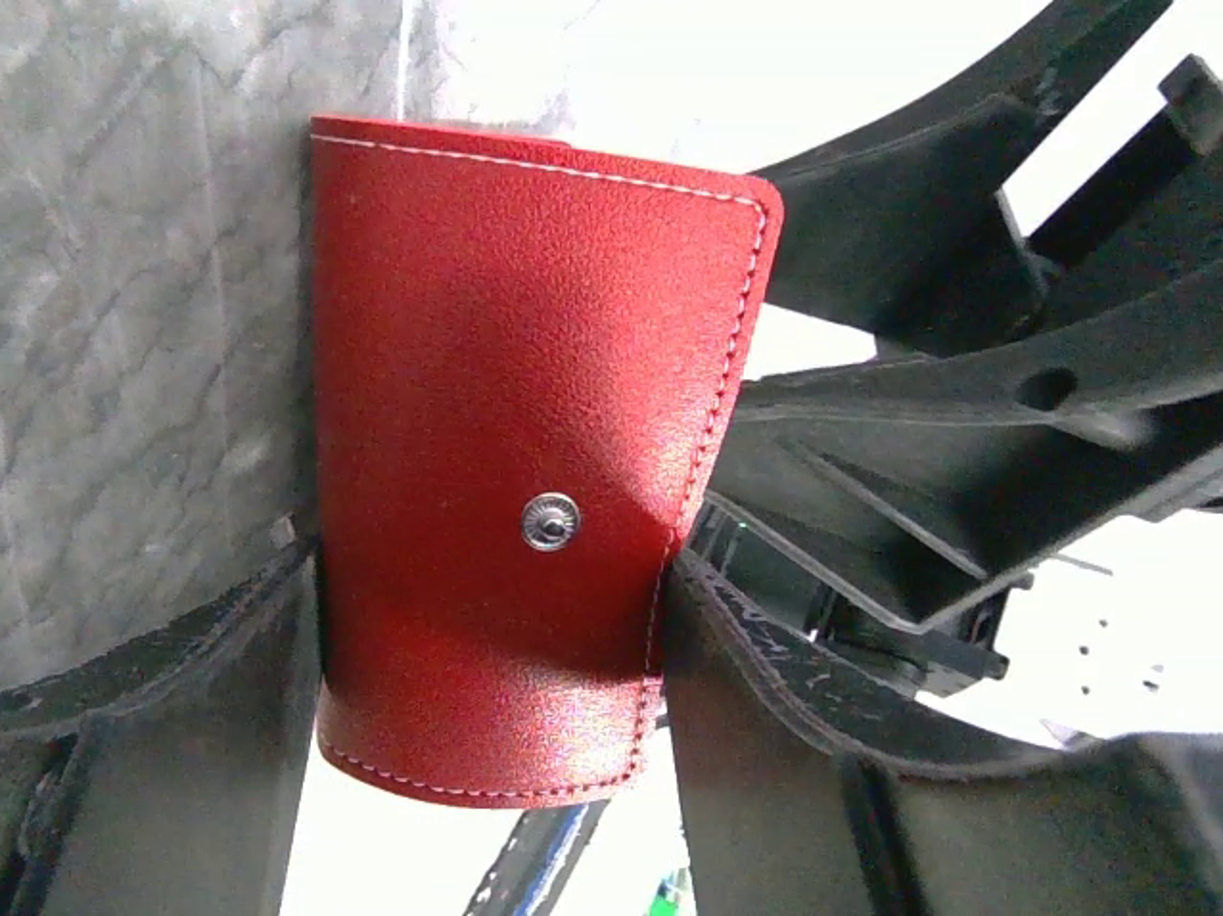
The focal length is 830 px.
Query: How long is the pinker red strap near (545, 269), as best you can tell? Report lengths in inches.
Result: 4.1 in
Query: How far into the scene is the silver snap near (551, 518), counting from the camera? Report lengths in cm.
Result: 12.5 cm
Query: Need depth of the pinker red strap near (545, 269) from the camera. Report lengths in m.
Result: 0.112 m
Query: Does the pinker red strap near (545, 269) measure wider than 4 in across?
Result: no
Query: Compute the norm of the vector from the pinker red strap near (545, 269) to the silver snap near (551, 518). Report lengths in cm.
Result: 3.7 cm
